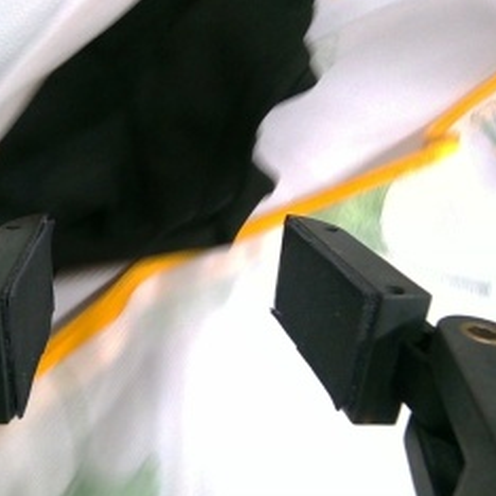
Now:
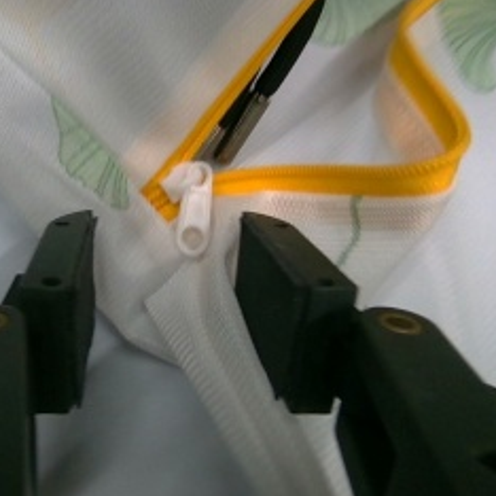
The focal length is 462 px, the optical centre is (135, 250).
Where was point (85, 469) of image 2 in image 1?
out of view
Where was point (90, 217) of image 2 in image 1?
on the gripper
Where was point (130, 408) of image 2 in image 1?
out of view
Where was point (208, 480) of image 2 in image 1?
out of view
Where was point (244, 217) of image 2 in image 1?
on the gripper
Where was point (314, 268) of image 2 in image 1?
on the gripper
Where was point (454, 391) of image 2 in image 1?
on the gripper
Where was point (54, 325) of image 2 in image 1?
on the gripper
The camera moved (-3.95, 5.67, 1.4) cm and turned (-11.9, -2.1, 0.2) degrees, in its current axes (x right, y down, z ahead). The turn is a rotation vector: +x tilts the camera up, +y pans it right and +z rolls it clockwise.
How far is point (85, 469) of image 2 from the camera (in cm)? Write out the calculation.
In image 1: out of view, so can't triangulate
Depth ≈ 10.7 cm
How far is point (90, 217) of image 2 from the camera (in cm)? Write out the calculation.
In image 1: it moves with the camera, so can't triangulate
Depth ≈ 9.2 cm
